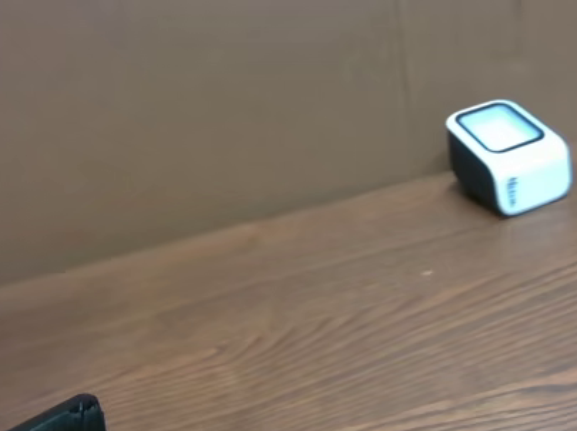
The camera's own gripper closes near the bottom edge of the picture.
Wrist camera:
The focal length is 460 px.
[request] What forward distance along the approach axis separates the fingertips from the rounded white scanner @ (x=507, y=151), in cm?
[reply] Still 40.4 centimeters.
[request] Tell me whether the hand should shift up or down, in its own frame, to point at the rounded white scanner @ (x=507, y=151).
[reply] It's down.
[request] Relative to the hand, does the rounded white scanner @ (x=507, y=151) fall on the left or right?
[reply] Looks like right.
